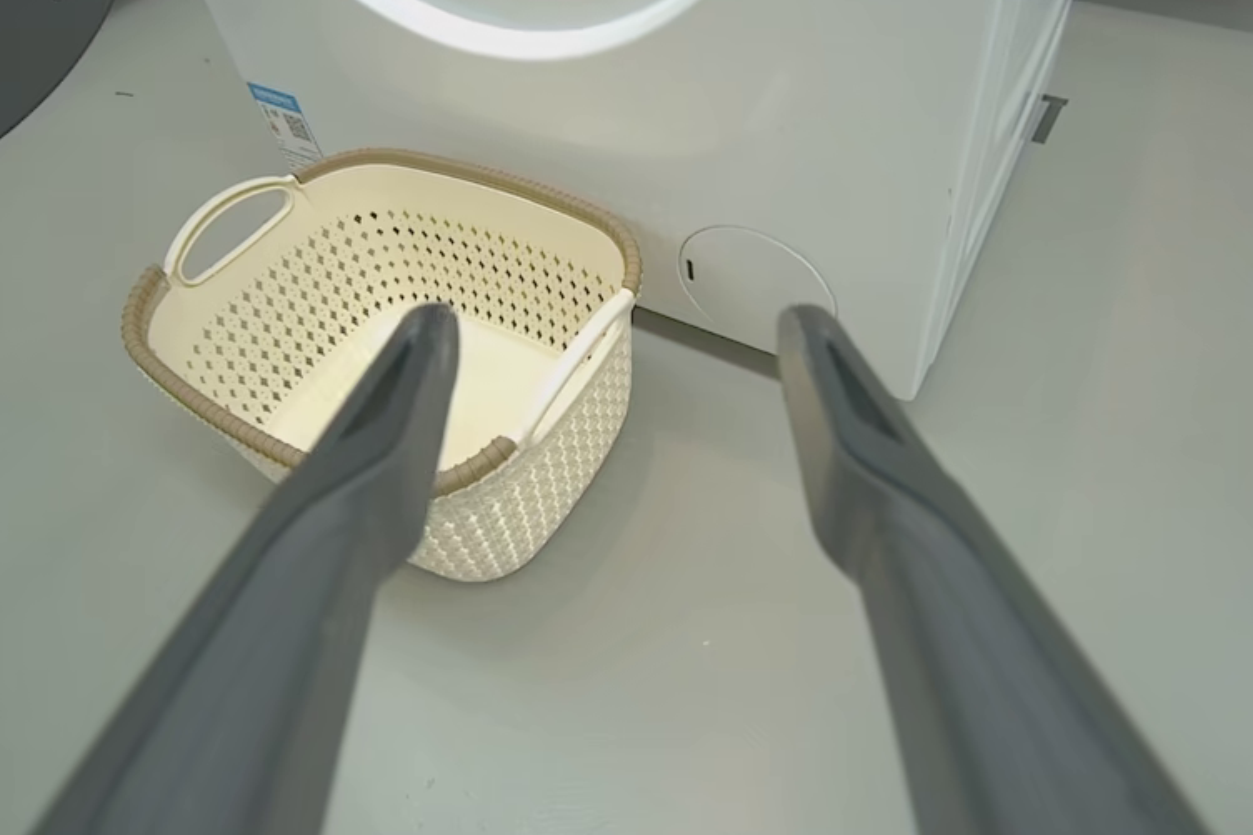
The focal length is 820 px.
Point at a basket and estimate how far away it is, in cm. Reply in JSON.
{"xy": [145, 324], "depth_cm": 48.0}
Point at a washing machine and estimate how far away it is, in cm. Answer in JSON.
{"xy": [687, 40], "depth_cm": 43.5}
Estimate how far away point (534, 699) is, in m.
0.455
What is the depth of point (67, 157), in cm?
95.7
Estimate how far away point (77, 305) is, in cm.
75.7
